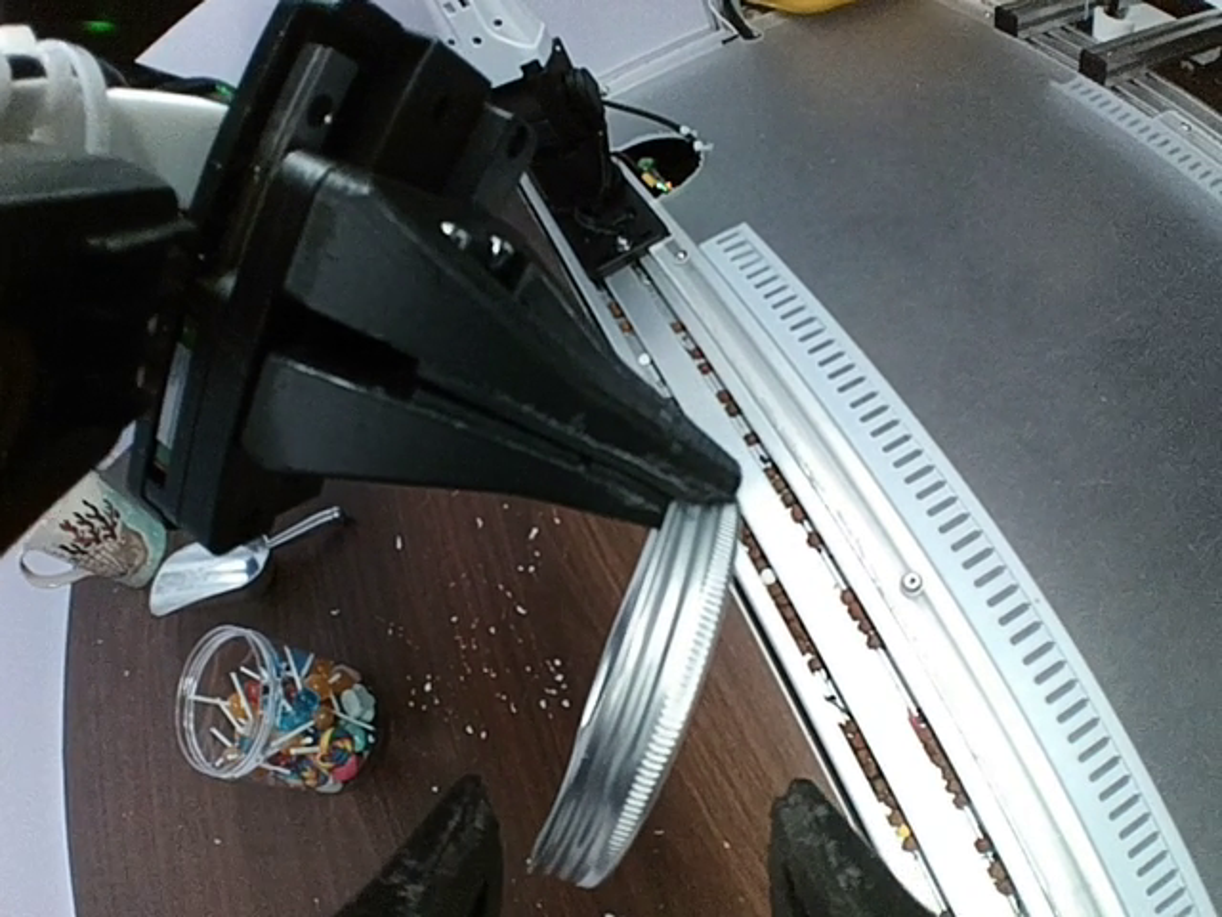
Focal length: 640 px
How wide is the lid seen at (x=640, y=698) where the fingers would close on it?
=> 1.5 centimeters
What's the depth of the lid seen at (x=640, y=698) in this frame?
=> 8.4 centimeters
